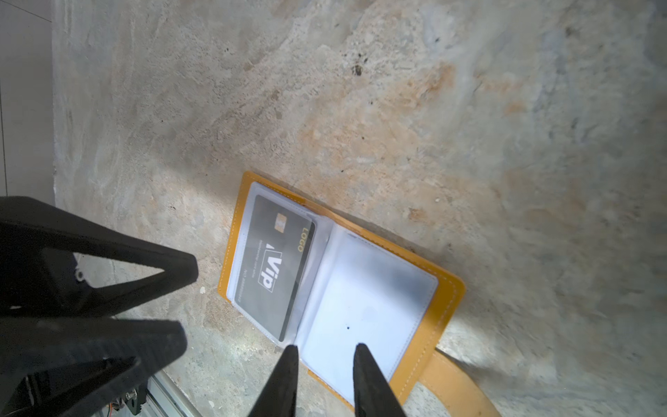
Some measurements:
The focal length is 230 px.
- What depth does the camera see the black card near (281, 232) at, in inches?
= 6.8
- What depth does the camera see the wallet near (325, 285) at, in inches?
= 6.2
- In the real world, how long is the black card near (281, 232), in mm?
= 91
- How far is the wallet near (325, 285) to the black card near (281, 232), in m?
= 0.048
